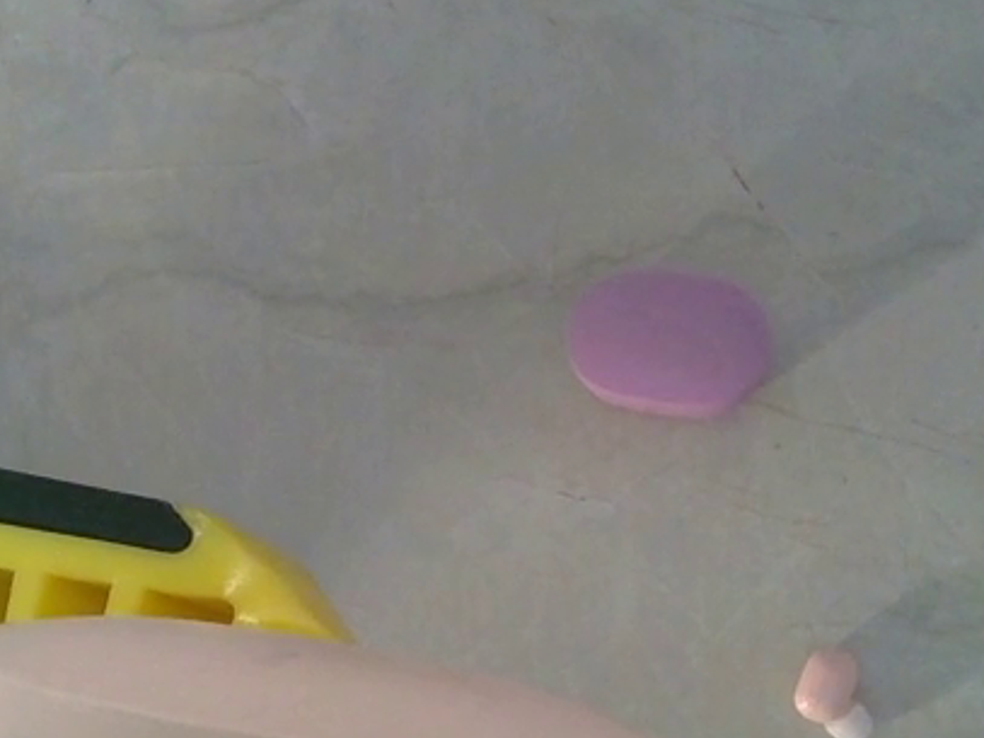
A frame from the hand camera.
**If the purple case at 670,342 were slid to the loose pink earbud at 828,688, which way would it move in the image, down or up?**
down

**Seen from the wrist camera, is moving the purple case at 670,342 toward the loose pink earbud at 828,688 a move to the right or to the left?**
right

**Based on the photo, is the purple case at 670,342 narrow enough to grip with fingers that open to 9 cm? (Y/N)**
Y

